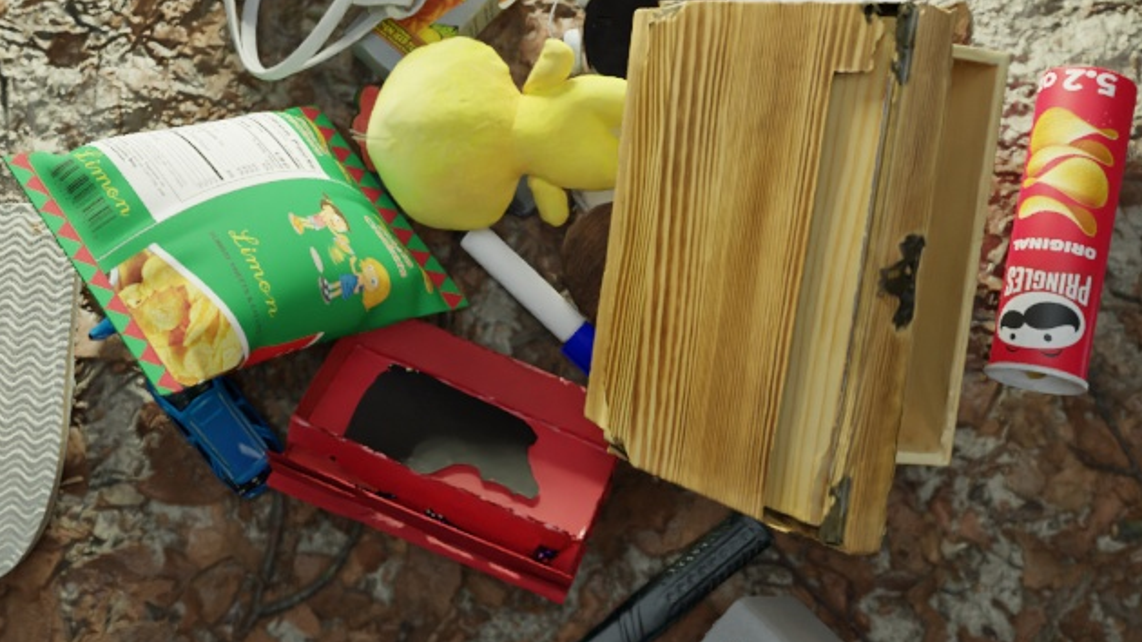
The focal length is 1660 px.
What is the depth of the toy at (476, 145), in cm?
114.0
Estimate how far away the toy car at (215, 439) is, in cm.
115.6
